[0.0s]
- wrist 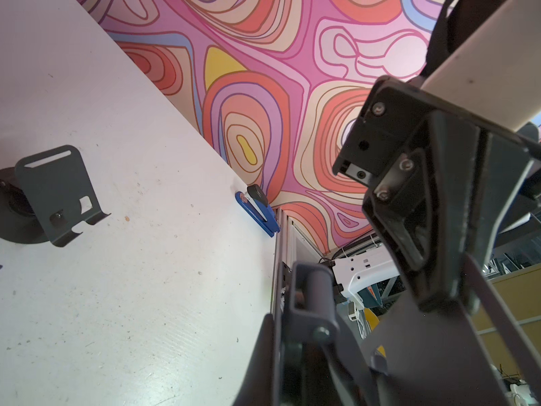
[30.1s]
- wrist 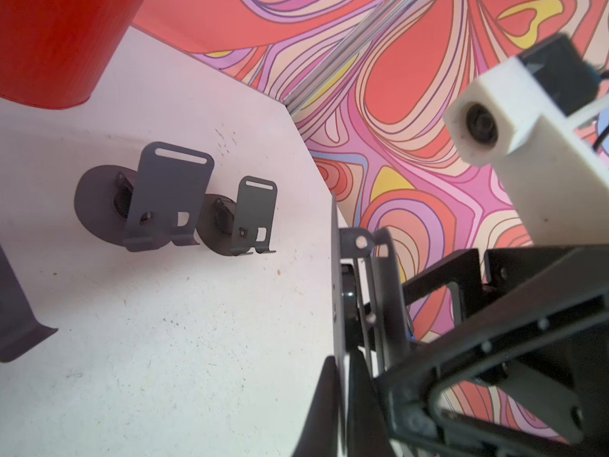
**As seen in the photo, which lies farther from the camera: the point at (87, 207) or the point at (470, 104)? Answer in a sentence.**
It's the point at (87, 207).

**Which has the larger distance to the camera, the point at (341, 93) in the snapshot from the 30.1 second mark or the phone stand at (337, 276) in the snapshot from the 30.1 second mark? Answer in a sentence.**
The point at (341, 93) in the snapshot from the 30.1 second mark is further away.

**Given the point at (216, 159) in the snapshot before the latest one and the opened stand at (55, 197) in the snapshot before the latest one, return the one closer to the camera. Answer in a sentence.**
That's the opened stand at (55, 197) in the snapshot before the latest one.

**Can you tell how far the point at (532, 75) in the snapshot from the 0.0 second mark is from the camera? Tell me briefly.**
Looks like 9.6 centimeters.

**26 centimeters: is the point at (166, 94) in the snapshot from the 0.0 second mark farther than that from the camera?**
Yes

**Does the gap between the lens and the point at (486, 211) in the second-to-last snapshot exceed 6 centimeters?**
Yes

